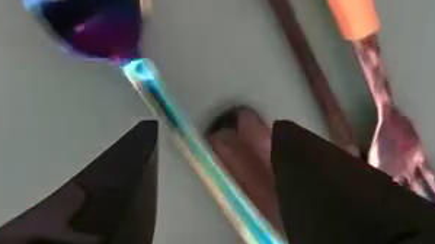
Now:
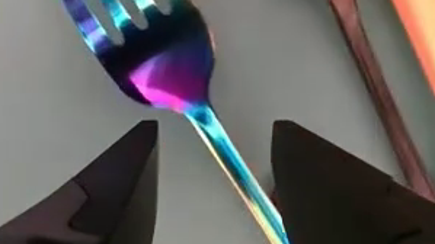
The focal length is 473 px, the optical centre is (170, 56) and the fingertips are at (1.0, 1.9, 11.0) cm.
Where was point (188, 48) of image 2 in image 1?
[122, 6]
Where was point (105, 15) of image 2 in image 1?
out of view
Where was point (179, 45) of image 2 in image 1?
[114, 3]
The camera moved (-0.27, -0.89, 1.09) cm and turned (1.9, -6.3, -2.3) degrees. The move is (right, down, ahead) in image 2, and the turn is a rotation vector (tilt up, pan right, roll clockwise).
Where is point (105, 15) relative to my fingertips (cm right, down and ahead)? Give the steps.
Same point in image 1: out of view, so can't triangulate
Depth ~ 10.4 cm
Right of the camera = (x - centre x) * depth / focal length = (105 - 170) * 10.4 / 473 = -1.4 cm
Down from the camera = (y - centre y) * depth / focal length = (15 - 56) * 10.4 / 473 = -0.9 cm
From the fingertips = (right, down, depth) - fingertips = (-1.4, -0.9, 10.4) - (1.0, 1.9, 11.0) = (-2.4, -2.8, -0.6) cm
Between the fingers? no
